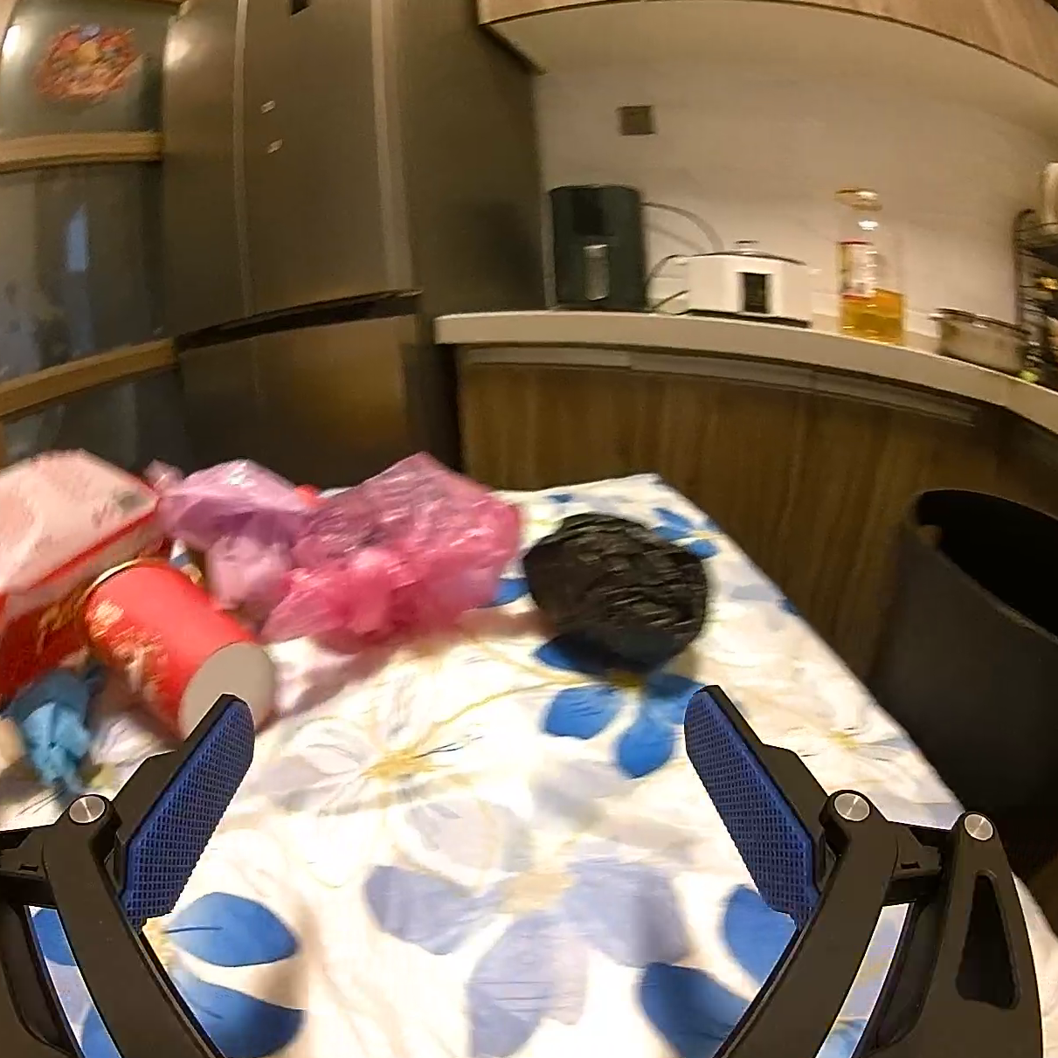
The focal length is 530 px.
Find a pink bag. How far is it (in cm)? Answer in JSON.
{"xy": [397, 555], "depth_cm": 23.5}
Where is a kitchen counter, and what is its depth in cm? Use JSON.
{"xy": [737, 336], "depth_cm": 66.3}
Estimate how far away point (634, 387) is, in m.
0.787
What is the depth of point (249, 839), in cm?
16.0
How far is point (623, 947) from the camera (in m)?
0.121
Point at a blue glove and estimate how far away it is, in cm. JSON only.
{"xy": [56, 729], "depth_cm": 15.6}
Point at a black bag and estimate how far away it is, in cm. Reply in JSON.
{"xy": [616, 590], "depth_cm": 21.9}
